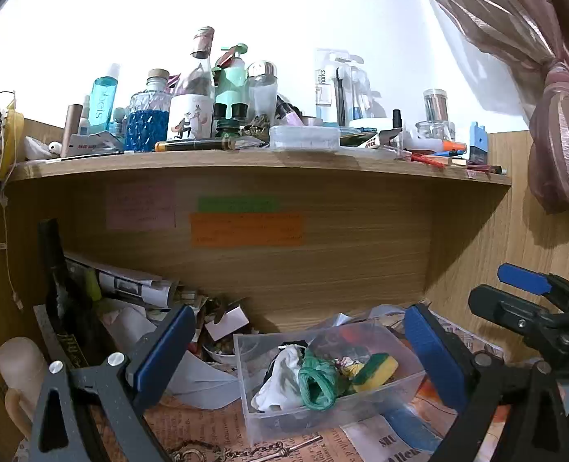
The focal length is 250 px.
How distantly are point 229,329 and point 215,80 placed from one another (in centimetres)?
40.8

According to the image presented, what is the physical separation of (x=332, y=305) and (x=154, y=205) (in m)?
0.40

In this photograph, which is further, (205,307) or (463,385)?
(205,307)

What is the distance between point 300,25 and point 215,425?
2.378 ft

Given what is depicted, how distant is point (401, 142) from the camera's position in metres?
0.26

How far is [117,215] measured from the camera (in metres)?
0.40

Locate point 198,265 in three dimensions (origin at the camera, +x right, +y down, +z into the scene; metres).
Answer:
(-0.159, 0.063, 0.445)

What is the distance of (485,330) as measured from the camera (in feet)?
1.12

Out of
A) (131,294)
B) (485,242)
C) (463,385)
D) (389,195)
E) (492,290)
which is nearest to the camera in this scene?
(463,385)

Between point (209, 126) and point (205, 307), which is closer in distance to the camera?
point (209, 126)

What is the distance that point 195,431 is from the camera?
0.24 meters

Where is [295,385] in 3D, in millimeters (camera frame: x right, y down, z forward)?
(10, 185, 262)

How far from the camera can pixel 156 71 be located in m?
0.23

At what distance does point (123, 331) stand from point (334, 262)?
0.40 metres

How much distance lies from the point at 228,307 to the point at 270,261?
0.12 m

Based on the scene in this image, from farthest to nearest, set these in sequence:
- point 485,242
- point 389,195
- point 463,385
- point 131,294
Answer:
point 389,195
point 485,242
point 131,294
point 463,385

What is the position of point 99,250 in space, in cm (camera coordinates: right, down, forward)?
(-36.5, 3.7, 39.8)

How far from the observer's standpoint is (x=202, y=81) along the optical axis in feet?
0.78

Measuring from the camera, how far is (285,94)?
0.43 m

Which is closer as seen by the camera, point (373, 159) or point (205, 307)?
point (373, 159)

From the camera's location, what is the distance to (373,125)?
29.0 cm

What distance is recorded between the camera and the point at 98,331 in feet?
0.77

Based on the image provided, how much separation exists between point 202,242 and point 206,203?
69 millimetres
